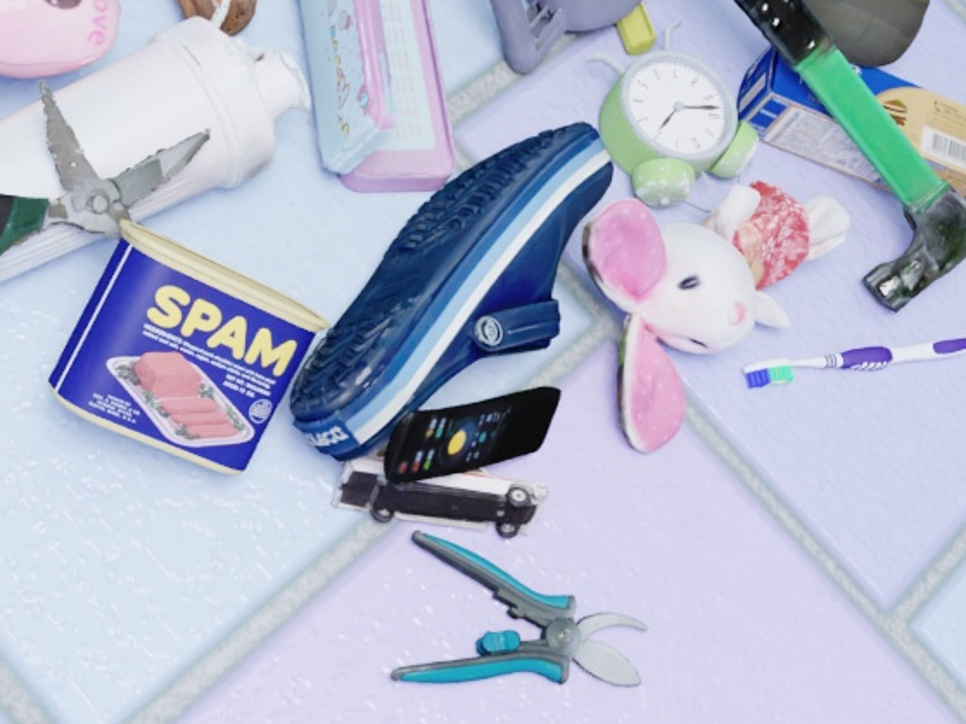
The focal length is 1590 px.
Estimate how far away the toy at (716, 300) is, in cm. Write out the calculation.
Edges: (640, 201), (640, 452)
Physical size parallel to the image plane ≈ 14.8 cm
Apparent size = 452 − 201 = 251 px
Distance from the camera = focal length × physical size / apparent size = 1590 × 14.8 / 251 = 93.8 cm
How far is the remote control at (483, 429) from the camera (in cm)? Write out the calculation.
Edges: (385, 449), (554, 415)
Physical size parallel to the image plane ≈ 9.2 cm
Apparent size = √((554 − 385)² + (449 − 415)²) = 172 px
Distance from the camera = focal length × physical size / apparent size = 1590 × 9.2 / 172 = 85.0 cm
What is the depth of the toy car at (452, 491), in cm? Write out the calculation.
Edges: (338, 481), (535, 514)
Physical size parallel to the image plane ≈ 10.9 cm
Apparent size = √((535 − 338)² + (514 − 481)²) = 200 px
Distance from the camera = focal length × physical size / apparent size = 1590 × 10.9 / 200 = 86.7 cm
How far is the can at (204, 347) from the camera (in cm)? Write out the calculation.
Edges: (87, 302), (285, 399)
Physical size parallel to the image plane ≈ 11.2 cm
Apparent size = √((285 − 87)² + (399 − 302)²) = 220 px
Distance from the camera = focal length × physical size / apparent size = 1590 × 11.2 / 220 = 80.9 cm
